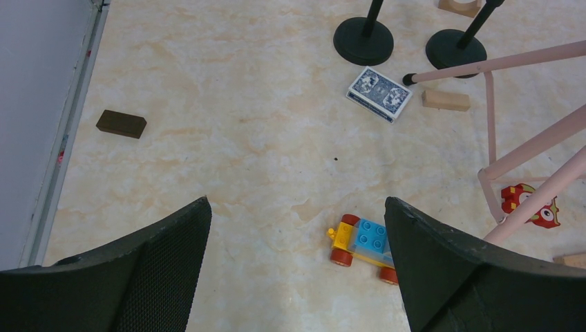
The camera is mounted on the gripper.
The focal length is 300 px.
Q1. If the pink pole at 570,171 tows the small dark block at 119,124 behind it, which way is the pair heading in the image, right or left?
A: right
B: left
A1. A

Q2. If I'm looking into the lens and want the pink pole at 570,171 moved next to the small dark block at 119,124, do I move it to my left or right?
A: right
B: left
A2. A

